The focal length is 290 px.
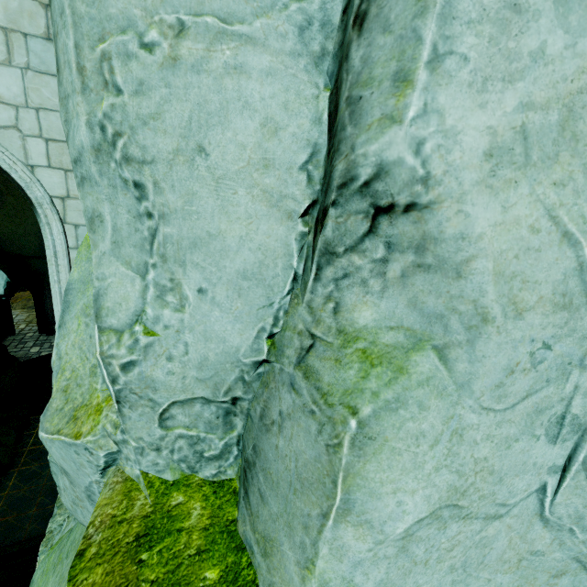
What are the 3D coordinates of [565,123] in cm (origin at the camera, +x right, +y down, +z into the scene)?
(67, -42, 72)

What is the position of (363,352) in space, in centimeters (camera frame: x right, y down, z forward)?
(20, 17, 85)

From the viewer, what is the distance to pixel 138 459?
1.19 metres

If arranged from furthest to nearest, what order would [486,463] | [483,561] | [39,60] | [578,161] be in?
[39,60] > [483,561] > [486,463] > [578,161]

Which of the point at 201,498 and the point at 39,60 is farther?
the point at 39,60

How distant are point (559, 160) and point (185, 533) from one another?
162cm

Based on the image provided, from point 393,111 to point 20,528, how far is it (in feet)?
60.2

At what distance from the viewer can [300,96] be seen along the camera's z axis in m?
0.92

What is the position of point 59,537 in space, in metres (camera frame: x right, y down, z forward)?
(-2.93, 3.05, 3.67)

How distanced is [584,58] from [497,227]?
435 mm

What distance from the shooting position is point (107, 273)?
3.47 feet

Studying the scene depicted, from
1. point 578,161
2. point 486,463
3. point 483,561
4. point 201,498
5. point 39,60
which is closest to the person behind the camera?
point 578,161

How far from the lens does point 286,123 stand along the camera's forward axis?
0.93m

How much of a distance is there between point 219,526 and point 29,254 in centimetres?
1916

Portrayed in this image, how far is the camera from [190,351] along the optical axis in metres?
1.08

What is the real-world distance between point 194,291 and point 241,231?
27 centimetres

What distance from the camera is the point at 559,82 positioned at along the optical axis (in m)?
0.70

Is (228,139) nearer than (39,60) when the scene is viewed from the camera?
Yes

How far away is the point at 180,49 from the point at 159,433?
132 cm

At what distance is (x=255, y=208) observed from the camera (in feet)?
3.18

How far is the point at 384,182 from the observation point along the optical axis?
0.74 metres

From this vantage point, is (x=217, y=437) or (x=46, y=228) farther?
(x=46, y=228)

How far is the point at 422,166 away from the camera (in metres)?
0.71
